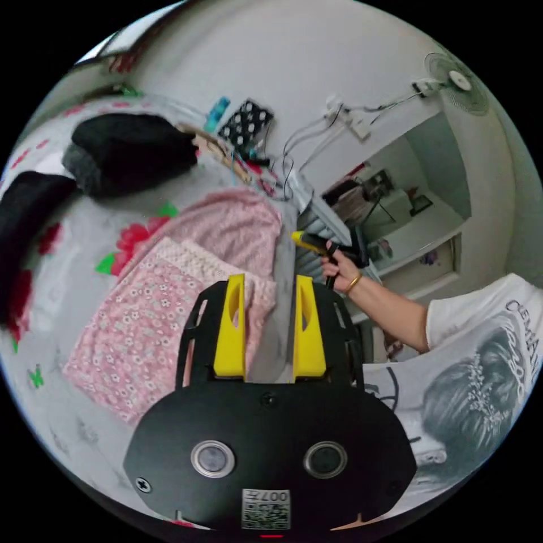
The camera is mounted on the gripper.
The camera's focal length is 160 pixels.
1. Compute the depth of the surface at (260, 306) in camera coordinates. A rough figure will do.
0.41 m
